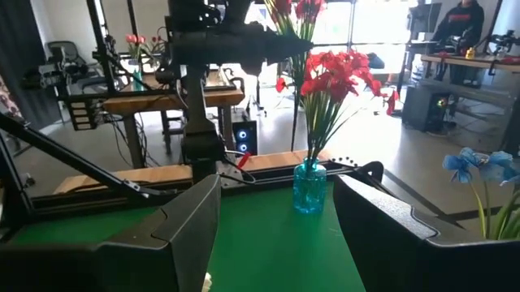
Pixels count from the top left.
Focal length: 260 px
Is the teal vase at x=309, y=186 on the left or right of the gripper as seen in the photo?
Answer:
right
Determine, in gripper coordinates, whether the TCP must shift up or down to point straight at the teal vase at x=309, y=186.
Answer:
down
